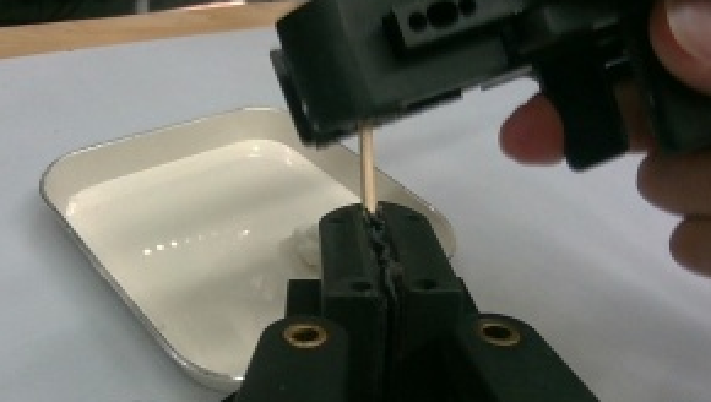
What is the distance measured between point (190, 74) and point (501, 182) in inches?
8.77

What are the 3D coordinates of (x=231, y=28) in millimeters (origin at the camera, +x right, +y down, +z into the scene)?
(-115, -160, 496)

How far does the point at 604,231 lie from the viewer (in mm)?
329

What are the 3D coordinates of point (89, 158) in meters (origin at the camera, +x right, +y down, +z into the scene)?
(-0.126, -0.020, 0.246)

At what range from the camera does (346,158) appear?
297mm

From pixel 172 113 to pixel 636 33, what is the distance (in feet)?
0.879

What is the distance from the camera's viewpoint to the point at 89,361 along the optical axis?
0.180 metres

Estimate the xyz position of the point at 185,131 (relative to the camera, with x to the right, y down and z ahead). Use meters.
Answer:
(-0.092, -0.037, 0.282)

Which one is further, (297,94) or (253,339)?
(253,339)

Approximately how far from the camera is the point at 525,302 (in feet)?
0.853

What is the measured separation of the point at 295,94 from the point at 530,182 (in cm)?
27.6

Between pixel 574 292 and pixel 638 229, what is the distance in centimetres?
9.5

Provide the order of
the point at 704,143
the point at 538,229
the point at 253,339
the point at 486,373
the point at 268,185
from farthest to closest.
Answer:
1. the point at 538,229
2. the point at 268,185
3. the point at 253,339
4. the point at 704,143
5. the point at 486,373

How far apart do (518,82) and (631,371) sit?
31.2 centimetres

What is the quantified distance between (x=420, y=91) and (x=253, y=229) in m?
0.165

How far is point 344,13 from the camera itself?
0.333ft

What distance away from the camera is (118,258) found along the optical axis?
0.720 feet

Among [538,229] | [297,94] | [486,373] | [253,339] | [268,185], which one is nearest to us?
[486,373]

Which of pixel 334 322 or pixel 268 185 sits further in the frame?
pixel 268 185

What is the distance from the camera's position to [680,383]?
241mm

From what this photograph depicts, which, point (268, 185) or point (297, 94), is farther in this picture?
point (268, 185)

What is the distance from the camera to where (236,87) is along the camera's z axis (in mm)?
370

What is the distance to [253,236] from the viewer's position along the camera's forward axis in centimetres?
25.0
